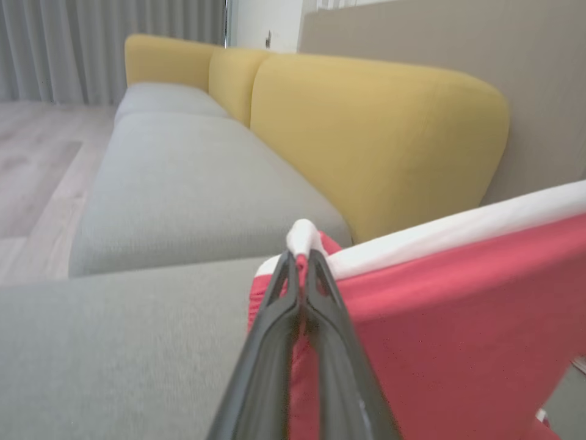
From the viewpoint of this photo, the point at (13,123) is 219.0 centimetres away.
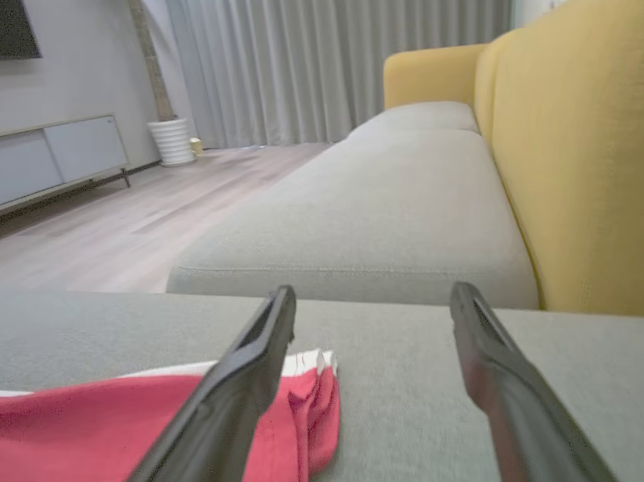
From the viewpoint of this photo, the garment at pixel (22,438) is 22.1 centimetres away.
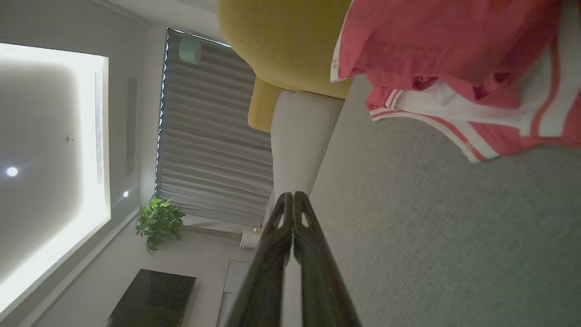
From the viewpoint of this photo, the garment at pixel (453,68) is 10.6 centimetres away.
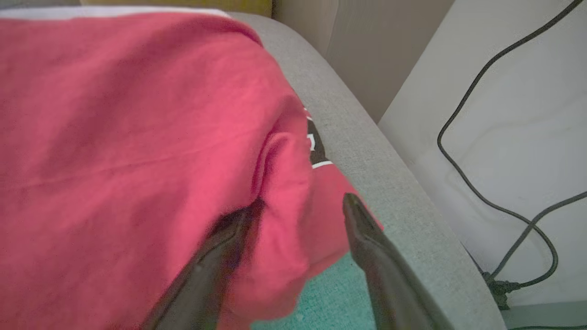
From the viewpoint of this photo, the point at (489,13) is 32.9 centimetres away.
